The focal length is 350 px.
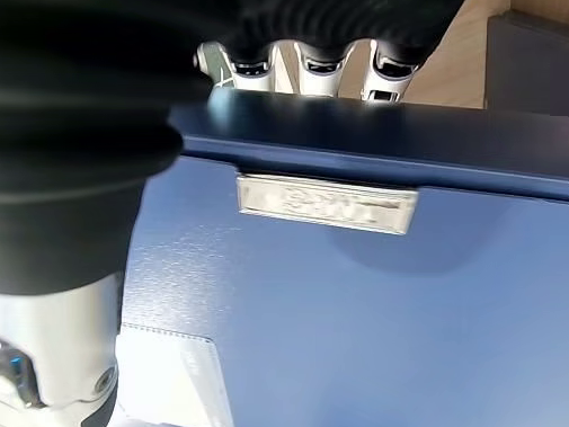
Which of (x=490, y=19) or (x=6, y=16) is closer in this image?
(x=6, y=16)

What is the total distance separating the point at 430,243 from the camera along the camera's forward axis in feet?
0.39

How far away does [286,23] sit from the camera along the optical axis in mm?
73

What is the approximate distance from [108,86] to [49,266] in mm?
33

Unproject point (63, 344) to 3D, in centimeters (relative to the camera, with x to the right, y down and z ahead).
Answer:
(-4.5, 2.7, 6.8)

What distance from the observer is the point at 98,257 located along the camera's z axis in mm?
63

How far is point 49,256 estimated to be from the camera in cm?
5.7

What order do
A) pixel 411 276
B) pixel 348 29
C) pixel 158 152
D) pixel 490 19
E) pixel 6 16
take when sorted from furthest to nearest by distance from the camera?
1. pixel 490 19
2. pixel 411 276
3. pixel 348 29
4. pixel 158 152
5. pixel 6 16

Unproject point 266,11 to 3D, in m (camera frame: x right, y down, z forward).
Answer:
(-0.004, -0.037, 0.067)

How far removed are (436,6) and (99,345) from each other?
0.10 meters

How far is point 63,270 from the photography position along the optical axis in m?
0.06

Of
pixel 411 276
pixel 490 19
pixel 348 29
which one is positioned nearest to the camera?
pixel 348 29

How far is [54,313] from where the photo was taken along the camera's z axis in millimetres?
63

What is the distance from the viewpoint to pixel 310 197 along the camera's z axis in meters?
0.11

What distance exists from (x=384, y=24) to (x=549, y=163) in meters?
0.05

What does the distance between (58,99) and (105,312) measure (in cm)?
4.8

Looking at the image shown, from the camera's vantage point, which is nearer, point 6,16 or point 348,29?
point 6,16

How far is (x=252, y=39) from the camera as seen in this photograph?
76 millimetres

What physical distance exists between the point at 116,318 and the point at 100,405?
2.7cm

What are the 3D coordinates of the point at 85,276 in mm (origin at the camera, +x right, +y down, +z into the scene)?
(-37, 12, 63)

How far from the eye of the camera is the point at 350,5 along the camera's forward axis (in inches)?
2.84

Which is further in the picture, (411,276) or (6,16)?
(411,276)

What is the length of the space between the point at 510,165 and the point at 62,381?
114 millimetres
